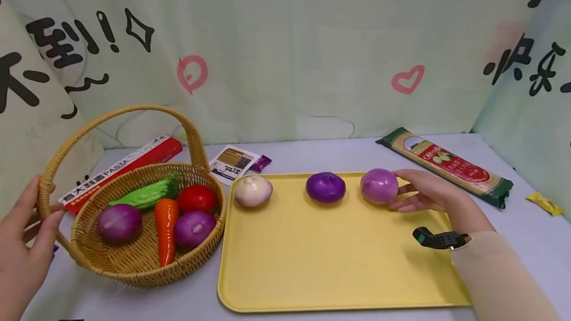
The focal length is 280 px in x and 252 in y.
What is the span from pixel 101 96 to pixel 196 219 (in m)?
0.428

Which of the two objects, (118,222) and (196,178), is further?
(196,178)

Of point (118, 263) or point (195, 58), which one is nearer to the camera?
point (118, 263)

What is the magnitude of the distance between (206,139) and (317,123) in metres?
0.292

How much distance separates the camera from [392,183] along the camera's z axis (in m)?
0.564

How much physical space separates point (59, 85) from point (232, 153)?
15.37 inches

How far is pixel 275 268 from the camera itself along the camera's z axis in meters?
0.477

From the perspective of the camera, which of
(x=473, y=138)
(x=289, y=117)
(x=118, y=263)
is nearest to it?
(x=118, y=263)

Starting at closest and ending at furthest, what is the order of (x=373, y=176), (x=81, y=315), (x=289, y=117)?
(x=81, y=315) < (x=373, y=176) < (x=289, y=117)

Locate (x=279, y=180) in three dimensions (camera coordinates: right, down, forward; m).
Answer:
(-0.014, 0.050, 0.631)

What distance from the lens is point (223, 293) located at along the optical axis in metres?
0.448

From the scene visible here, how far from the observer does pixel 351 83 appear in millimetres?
647

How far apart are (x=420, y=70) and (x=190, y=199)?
0.588 meters

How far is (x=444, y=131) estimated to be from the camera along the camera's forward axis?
31.10 inches

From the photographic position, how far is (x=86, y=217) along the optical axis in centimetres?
49.2

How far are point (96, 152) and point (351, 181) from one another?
23.93 inches

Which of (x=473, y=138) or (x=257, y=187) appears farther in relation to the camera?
(x=473, y=138)

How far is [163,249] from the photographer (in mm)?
489

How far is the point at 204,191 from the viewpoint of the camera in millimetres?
549

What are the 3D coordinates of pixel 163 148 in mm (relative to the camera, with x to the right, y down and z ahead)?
(-304, -34, 692)

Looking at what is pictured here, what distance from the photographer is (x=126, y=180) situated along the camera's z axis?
1.823 feet

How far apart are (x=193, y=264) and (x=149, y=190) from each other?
19.4cm

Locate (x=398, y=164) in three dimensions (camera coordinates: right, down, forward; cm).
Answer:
(26.1, 1.0, 66.7)
